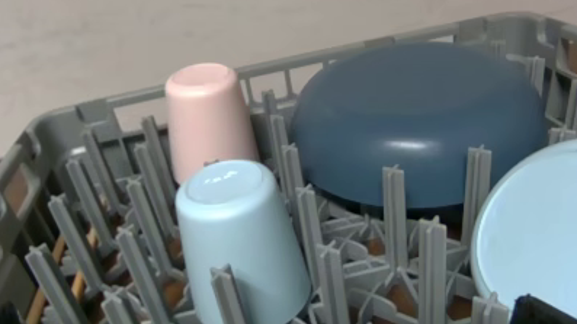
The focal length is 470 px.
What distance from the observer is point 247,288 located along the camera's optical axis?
0.830 feet

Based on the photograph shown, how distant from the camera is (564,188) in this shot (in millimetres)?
220

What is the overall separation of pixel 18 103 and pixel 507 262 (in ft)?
1.91

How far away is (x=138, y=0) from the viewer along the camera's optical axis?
0.54m

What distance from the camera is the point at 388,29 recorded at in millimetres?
602

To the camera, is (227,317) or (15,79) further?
(15,79)

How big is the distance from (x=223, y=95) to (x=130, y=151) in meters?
0.17

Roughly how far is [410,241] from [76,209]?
0.997ft

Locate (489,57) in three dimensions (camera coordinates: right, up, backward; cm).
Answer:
(15.8, 8.2, -37.8)

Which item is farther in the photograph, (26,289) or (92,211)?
(92,211)

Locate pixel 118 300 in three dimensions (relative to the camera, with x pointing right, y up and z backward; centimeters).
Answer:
(-8.0, -6.5, -21.7)

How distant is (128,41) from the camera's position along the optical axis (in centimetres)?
56.3

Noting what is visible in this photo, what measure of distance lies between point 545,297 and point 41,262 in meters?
0.26

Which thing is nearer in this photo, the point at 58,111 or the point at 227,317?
the point at 227,317

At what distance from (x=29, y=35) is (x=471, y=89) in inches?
19.33

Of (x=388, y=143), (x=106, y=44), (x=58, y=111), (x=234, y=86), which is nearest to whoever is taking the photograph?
(x=388, y=143)

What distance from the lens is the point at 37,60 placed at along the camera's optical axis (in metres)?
0.56

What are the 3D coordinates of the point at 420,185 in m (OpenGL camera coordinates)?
(0.084, -0.015, -0.304)

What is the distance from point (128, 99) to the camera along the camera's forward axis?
0.44 metres

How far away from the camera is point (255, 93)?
469 mm

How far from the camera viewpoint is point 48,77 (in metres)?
0.57

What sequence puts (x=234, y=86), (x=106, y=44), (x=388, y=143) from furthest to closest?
(x=106, y=44) → (x=234, y=86) → (x=388, y=143)

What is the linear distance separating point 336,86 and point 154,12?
287mm
